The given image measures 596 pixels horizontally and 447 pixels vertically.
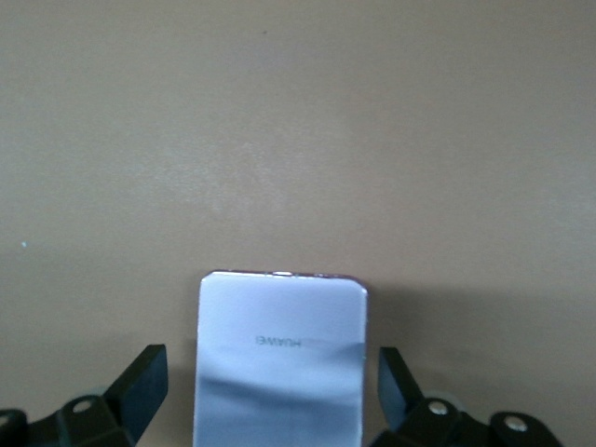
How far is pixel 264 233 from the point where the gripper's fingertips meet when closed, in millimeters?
57

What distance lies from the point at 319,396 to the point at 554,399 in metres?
0.11

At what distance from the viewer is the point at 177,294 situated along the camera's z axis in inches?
6.89

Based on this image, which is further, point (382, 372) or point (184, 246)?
point (184, 246)

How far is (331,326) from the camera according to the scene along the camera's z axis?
0.15 meters

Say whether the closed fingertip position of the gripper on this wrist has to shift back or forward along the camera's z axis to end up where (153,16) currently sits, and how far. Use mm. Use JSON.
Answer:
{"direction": "forward", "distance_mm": 19}

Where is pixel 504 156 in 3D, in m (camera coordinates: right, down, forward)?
(0.098, -0.033, 0.171)

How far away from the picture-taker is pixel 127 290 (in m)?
0.18

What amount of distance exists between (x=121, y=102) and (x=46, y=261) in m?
0.09

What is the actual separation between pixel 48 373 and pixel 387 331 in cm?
16.7

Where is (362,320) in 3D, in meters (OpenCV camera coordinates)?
(0.027, 0.041, 0.154)

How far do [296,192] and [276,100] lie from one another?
0.05 meters

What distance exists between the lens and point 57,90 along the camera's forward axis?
0.601 ft

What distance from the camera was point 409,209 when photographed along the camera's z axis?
0.17m

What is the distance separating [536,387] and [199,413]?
154mm

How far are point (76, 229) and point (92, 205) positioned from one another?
1.5cm

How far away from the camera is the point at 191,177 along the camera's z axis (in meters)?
0.18

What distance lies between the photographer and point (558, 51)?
17.2cm

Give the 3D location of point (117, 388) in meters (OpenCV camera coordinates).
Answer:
(-0.059, 0.053, 0.115)

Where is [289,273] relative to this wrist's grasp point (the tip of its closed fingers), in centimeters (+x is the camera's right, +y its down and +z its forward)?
(0.6, -3.7, 0.6)

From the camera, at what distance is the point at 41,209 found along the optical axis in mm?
181

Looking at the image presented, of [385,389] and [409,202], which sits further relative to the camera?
[409,202]

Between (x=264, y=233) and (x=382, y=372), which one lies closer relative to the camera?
(x=382, y=372)

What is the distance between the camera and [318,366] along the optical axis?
6.03 inches

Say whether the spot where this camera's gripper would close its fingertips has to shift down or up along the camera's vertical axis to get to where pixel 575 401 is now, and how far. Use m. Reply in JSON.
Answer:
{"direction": "down", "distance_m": 0.022}
